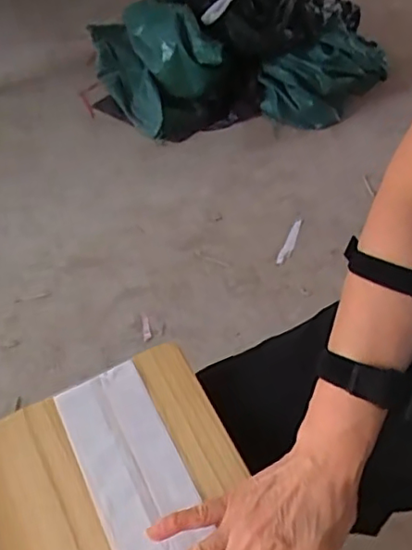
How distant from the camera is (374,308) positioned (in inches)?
15.24

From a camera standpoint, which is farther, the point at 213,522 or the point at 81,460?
the point at 81,460

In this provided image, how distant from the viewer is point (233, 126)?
1410mm

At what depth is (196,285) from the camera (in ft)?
3.799

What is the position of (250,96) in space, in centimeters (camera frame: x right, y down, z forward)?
(11.6, -46.6, 148.0)

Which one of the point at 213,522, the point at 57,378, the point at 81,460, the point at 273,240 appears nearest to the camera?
the point at 213,522

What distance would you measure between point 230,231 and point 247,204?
0.084 metres

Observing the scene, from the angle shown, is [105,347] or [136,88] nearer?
[105,347]

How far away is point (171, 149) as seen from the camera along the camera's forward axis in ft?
4.336

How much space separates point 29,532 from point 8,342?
0.677 meters

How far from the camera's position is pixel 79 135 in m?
1.359

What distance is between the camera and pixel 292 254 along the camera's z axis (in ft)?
3.921

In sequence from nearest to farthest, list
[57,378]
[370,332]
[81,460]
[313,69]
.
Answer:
[370,332] → [81,460] → [57,378] → [313,69]

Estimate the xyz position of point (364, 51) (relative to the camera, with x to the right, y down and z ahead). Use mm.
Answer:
(394, -556, 1387)

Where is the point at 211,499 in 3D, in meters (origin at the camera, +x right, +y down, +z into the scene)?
(0.005, 0.168, 0.443)

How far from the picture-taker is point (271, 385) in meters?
0.536

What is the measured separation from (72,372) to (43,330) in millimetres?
100

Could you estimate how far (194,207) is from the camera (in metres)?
1.240

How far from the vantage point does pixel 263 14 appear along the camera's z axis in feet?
4.409

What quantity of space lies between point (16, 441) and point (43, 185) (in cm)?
89.2

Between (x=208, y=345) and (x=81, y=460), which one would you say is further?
(x=208, y=345)

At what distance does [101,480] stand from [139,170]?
0.914m

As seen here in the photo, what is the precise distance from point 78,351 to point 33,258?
0.736 ft
